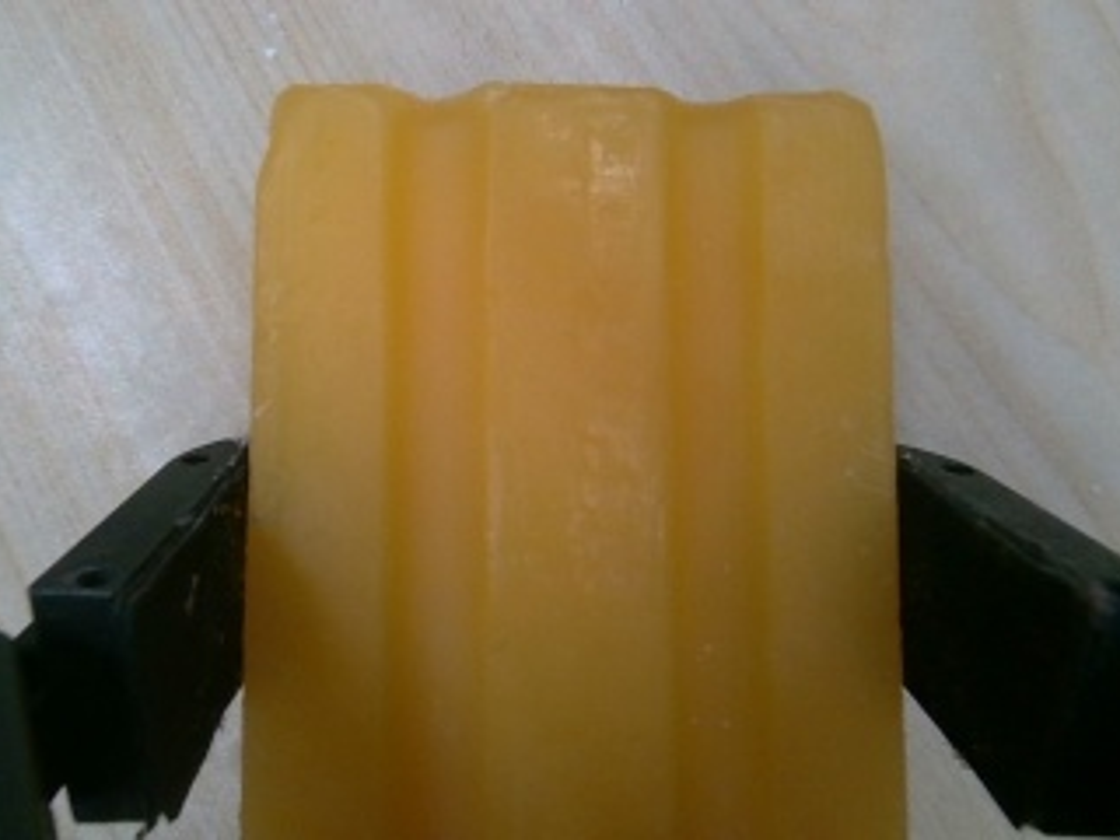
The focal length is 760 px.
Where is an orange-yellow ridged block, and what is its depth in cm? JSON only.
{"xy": [572, 635], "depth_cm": 6.9}
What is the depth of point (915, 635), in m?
0.080
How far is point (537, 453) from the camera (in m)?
0.070
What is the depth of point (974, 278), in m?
0.114
